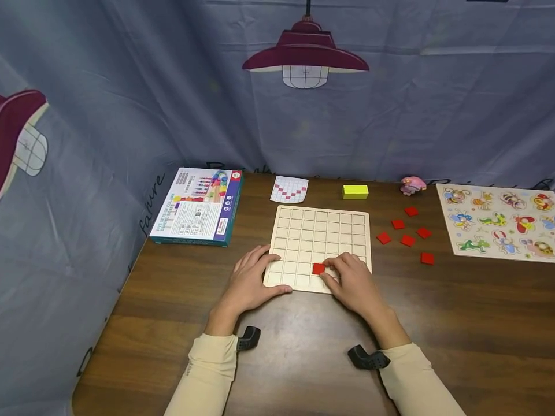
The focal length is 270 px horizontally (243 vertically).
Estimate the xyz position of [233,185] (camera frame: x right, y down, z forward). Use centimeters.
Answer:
(-11.1, -6.4, 69.4)

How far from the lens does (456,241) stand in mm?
597

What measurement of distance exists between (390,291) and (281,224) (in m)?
0.287

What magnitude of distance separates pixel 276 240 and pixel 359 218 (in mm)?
207

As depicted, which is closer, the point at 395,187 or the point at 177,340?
the point at 177,340

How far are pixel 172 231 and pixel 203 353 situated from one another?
28.9cm

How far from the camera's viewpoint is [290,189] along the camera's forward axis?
717mm

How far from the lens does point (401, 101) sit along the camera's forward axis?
1.591 ft

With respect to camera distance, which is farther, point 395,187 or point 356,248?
point 395,187

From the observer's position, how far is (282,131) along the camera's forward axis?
23.07 inches

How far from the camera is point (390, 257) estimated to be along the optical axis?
1.942 feet

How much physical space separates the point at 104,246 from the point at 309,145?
464mm

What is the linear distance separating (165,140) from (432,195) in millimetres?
681

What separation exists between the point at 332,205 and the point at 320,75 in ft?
1.078

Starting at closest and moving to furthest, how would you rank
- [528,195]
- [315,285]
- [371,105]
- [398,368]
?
1. [398,368]
2. [371,105]
3. [315,285]
4. [528,195]

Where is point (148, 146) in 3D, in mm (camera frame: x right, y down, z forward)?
(-299, -159, 651)

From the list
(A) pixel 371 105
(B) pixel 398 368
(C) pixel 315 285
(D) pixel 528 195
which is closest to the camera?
(B) pixel 398 368

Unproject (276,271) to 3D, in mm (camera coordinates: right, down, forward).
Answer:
(-1, 149, 581)

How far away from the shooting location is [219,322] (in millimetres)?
470

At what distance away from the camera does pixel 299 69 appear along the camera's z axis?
457mm

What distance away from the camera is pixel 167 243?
63.5 cm

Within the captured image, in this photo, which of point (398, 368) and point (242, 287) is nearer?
point (398, 368)

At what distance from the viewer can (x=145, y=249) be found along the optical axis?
24.90 inches
